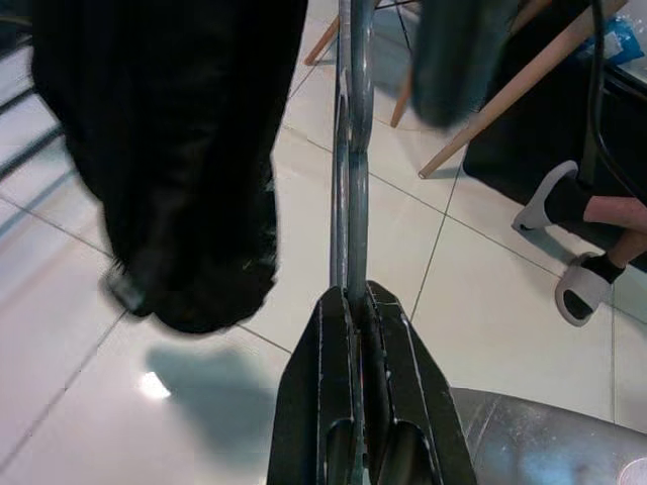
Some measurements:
How much distance separates the camera from the point at x=223, y=347?
[A] 84 centimetres
[B] 48 centimetres
A
Does the point at x=34, y=280 or the point at x=559, y=192 sit farther from the camera?
[A] the point at x=34, y=280
[B] the point at x=559, y=192
B
Range to the point at x=631, y=218?
[A] 25 centimetres
[B] 92 centimetres
[C] 60 centimetres
[D] 39 centimetres
B
Tell which is farther away: the point at x=494, y=240 or the point at x=24, y=209.
[A] the point at x=494, y=240
[B] the point at x=24, y=209
A
Let me know the depth of the point at x=168, y=441.
[A] 74 centimetres
[B] 50 centimetres
[C] 111 centimetres
[D] 34 centimetres
A
What is the true 3D distance from the point at x=223, y=347 to the point at x=34, y=280?
[A] 15 centimetres
[B] 24 centimetres
[C] 39 centimetres
C
Measure the point at x=24, y=209 to the point at x=168, y=441, straight line.
[A] 89 centimetres
[B] 56 centimetres
B
Based on this photo, what's the distance between the point at x=494, y=240 and the point at x=631, y=218?
[A] 19 centimetres
[B] 36 centimetres
B
